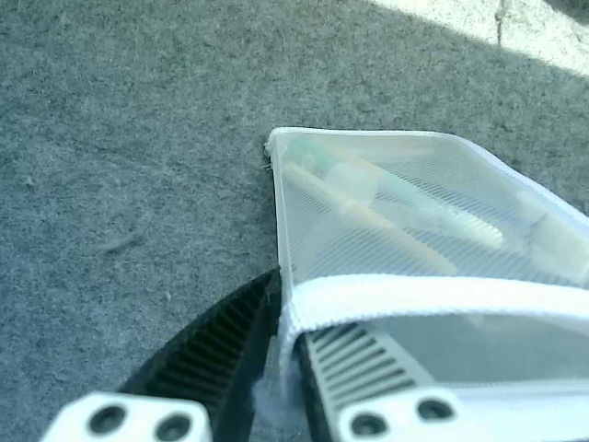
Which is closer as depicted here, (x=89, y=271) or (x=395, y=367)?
(x=395, y=367)

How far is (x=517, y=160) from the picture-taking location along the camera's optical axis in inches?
11.71

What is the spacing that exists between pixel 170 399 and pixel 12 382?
268 mm

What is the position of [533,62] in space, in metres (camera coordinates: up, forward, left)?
(0.114, 0.299, -0.172)

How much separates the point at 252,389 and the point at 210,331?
0.70 inches

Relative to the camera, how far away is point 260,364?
0.364 ft

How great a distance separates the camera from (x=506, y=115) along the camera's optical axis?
0.976 feet

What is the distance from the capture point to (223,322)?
0.110 m

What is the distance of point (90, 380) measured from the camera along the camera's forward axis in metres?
0.282

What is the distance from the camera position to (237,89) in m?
0.288

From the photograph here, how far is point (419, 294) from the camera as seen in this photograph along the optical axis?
0.114m

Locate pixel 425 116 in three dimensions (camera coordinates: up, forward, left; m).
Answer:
(0.074, 0.295, -0.093)

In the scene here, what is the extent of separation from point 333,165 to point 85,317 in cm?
19.5

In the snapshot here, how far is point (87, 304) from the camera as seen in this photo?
28.2cm

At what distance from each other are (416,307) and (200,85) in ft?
0.761

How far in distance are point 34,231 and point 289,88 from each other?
0.651 feet

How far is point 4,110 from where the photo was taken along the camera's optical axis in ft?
0.922

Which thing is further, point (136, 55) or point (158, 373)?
point (136, 55)

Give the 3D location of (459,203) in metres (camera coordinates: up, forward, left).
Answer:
(0.011, 0.260, -0.103)

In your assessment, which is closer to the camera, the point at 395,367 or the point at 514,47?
the point at 395,367

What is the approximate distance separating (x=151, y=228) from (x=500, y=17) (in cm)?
28.8
